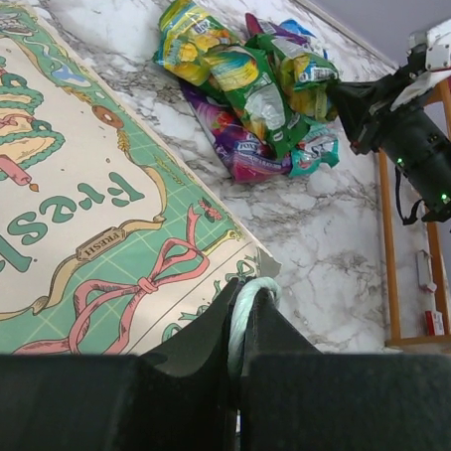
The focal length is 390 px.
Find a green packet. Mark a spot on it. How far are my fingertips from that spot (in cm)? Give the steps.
Where the fingertips would meet: pixel (245, 285), depth ≈ 14.9 cm
Green packet: pixel (241, 72), depth ≈ 45.1 cm
Forward = object depth - fingertip depth = 45.1 - 14.9 = 30.2 cm
Right of the fingertips ≈ -1.8 cm
Down from the fingertips ≈ -21.0 cm
Total distance = sqrt(forward^2 + right^2 + down^2) = sqrt(30.2^2 + (-1.8)^2 + (-21.0)^2) = 36.8 cm
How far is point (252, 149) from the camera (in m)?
0.483
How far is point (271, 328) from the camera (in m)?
0.093
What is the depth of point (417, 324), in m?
0.707
